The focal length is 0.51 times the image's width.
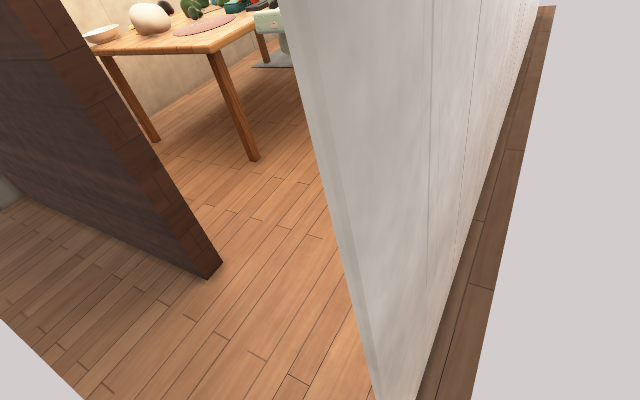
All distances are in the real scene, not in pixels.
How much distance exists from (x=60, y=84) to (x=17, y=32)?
138mm

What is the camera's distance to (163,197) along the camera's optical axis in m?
1.210

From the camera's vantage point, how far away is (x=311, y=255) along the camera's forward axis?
58.03 inches

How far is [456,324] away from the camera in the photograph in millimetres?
1123

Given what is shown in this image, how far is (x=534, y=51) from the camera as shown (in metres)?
2.551

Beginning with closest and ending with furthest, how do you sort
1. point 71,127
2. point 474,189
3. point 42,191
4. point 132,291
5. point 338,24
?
point 338,24
point 71,127
point 474,189
point 132,291
point 42,191

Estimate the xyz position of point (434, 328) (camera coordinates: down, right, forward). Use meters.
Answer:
(0.404, 0.360, 1.040)

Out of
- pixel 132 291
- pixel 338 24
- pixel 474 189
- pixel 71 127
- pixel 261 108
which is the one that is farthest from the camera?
pixel 261 108

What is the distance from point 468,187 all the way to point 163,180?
3.453 feet

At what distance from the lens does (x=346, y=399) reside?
1019 millimetres

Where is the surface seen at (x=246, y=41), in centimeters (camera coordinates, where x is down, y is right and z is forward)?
(-189.5, -87.9, 395.1)

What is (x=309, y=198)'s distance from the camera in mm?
1771

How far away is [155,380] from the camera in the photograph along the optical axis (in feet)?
3.888

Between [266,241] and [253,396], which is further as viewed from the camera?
[266,241]

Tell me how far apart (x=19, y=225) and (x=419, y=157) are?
2692 millimetres

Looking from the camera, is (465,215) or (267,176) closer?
(465,215)

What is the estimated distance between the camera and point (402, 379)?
710 millimetres

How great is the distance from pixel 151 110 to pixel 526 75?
123.68 inches

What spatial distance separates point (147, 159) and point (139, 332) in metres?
0.730

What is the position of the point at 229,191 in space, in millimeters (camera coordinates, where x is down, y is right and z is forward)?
(-51, -538, 1964)

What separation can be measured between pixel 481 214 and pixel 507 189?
0.695ft

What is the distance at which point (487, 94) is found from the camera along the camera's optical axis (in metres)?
0.994

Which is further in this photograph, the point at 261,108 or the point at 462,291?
the point at 261,108
